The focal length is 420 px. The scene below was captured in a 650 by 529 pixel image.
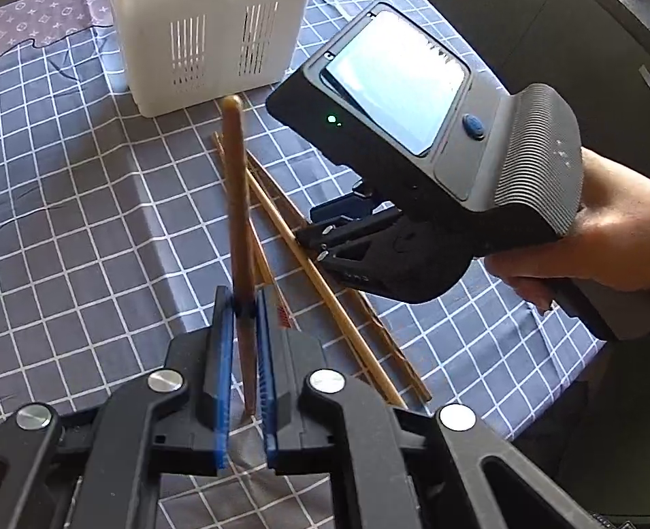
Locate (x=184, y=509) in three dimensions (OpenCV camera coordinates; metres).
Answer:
(-0.077, 0.156, 0.218)

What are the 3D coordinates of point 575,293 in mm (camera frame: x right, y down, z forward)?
(121, 18, 176)

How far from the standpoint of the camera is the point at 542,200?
0.414 feet

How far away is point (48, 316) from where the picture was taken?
231 mm

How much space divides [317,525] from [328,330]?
13.4cm

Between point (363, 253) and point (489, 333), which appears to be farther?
point (489, 333)

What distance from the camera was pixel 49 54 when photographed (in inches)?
11.40

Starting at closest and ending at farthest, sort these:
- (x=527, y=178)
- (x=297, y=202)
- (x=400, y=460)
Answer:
(x=400, y=460) → (x=527, y=178) → (x=297, y=202)

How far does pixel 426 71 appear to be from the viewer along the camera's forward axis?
0.157 meters

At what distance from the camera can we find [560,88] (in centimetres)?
75.6

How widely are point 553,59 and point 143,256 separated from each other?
86.9 cm

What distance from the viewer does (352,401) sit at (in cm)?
8.0

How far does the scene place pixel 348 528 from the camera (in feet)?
0.184

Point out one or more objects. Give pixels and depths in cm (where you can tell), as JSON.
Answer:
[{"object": "grey checked cloth", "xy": [42, 229], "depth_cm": 24.6}, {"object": "brown chopstick", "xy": [236, 188]}, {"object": "white utensil holder", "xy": [212, 4], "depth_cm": 21.7}]

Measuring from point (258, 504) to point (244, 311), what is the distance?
0.586ft

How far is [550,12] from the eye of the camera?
0.642 m

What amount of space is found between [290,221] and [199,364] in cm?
21.5

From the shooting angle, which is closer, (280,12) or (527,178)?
(527,178)
